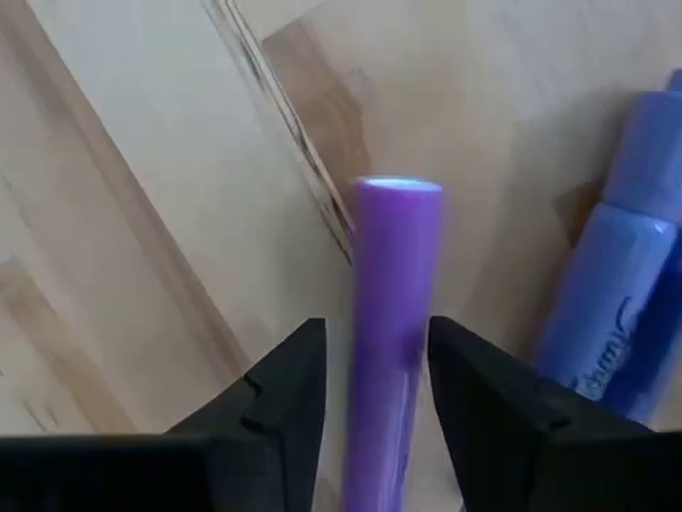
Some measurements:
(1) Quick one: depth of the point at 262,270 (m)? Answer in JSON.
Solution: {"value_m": 0.120}
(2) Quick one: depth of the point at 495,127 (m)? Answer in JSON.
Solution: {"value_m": 0.104}
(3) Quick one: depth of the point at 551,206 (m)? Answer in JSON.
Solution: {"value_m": 0.108}
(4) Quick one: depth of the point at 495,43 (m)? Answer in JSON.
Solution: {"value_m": 0.099}
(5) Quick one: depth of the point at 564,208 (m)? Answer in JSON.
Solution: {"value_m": 0.107}
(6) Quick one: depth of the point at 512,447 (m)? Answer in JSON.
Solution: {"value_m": 0.064}
